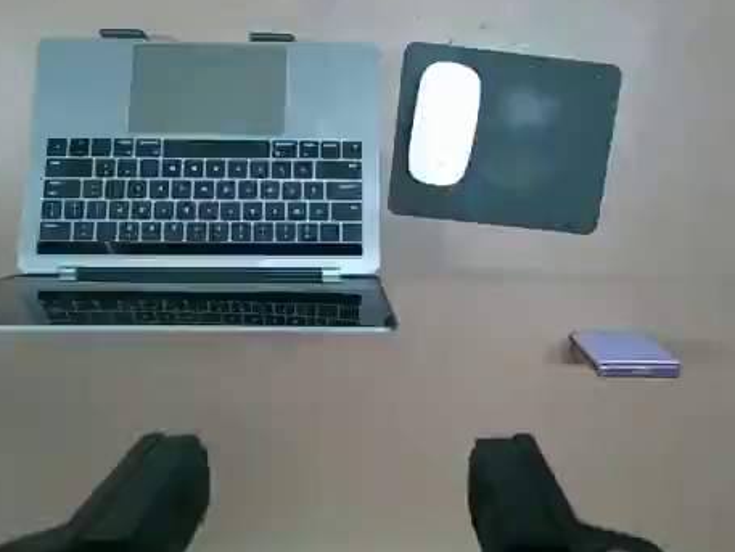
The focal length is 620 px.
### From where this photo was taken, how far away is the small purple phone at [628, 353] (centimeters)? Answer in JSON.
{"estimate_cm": 56.9}

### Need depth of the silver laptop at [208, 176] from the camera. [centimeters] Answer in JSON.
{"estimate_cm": 53.7}

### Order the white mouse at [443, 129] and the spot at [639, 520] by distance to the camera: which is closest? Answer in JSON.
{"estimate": "white mouse at [443, 129]"}

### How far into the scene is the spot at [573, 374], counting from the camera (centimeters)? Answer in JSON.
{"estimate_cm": 64.4}

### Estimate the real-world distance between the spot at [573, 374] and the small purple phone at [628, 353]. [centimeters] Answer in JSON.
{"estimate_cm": 8.5}

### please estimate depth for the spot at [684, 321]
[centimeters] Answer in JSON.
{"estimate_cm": 63.1}

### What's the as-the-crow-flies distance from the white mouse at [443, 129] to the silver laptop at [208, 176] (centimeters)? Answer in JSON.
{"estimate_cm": 21.4}

